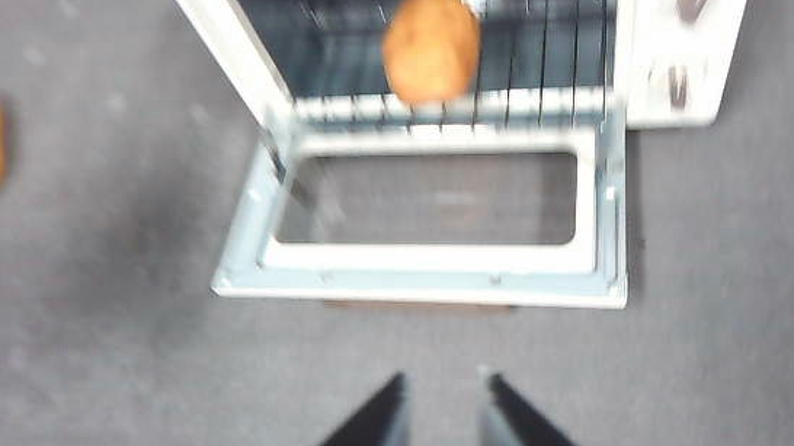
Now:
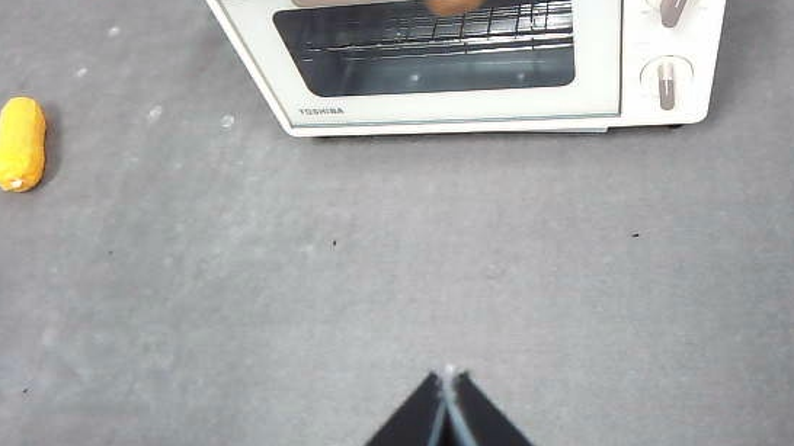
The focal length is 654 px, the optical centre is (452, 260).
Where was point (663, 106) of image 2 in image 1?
[674, 107]
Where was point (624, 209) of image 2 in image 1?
[629, 214]
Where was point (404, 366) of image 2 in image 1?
hidden
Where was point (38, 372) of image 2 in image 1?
[7, 397]
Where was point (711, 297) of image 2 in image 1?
[723, 311]
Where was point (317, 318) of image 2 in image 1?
[306, 336]
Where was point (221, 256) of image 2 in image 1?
[199, 266]
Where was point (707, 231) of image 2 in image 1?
[717, 239]
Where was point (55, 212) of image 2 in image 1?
[15, 217]
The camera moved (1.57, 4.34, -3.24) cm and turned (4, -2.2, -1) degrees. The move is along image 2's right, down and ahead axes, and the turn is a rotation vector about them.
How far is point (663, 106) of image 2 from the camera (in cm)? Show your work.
Match in image 1: (674, 107)
Lens distortion: small
Corrected for the turn = (674, 107) rotated by (-4, 2.2, 1) degrees = (701, 157)
Shift in y = 157 - 106 = 51 px
Pixels from centre = 157 - 260 = -103 px
Depth = (focal length × move down - pixels from centre × move ahead) / shift = (654 × 4.34 - (-103) × (-3.24)) / 51 = (2838.36 - 333.72) / 51 = 2504.64 / 51 = 49.1 cm
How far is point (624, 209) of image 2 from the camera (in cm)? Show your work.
Match in image 1: (629, 214)
Lens distortion: small
Corrected for the turn = (629, 214) rotated by (-4, 2.2, 1) degrees = (656, 263)
Shift in y = 263 - 209 = 54 px
Pixels from centre = 263 - 260 = 3 px
Depth = (focal length × move down - pixels from centre × move ahead) / shift = (654 × 4.34 - 3 × (-3.24)) / 54 = (2838.36 - (-9.72)) / 54 = 2848.08 / 54 = 52.7 cm
